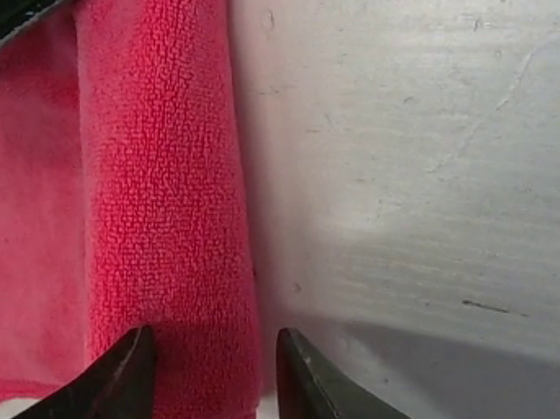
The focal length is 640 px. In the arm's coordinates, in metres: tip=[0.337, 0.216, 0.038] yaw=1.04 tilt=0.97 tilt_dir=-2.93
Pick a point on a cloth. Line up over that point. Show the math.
Cloth: pixel (53, 207)
Going straight down, the gripper lands at: (227, 338)
Gap right in the image ≈ -0.090 m
Gap up in the image ≈ 0.023 m
Image right, in the arm's axes = (cos(yaw), sin(yaw)) = (cos(1.04), sin(1.04)) = (0.506, 0.862)
Image up, in the arm's axes = (-sin(yaw), cos(yaw)) = (-0.862, 0.506)
Move = gap right × image right + gap up × image up = -0.090 × (0.506, 0.862) + 0.023 × (-0.862, 0.506) = (-0.065, -0.066) m
Target = tip + move = (0.337, 0.216) + (-0.065, -0.066) = (0.272, 0.150) m
Distance to move = √((-0.065)² + (-0.066)²) = 0.093 m
Lined up before moving (within 0.02 m)? 0.093 ≥ 0.02, so no
